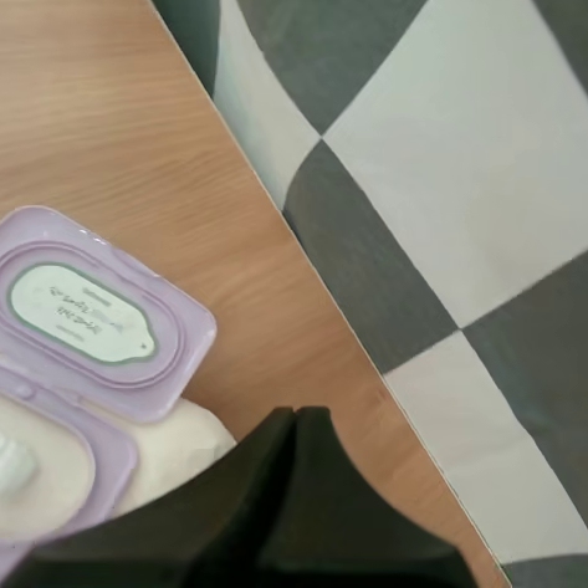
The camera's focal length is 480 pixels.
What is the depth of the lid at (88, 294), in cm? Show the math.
Actual size ≈ 6.6 cm
Edges: (41, 370), (117, 249)
Apparent size = √((117 - 41)² + (370 - 249)²) = 143 px
Depth = focal length · actual size / apparent size = 480 · 6.6 / 143 = 22.2 cm
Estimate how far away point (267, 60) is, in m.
0.338
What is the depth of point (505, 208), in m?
0.239
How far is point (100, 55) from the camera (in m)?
0.370
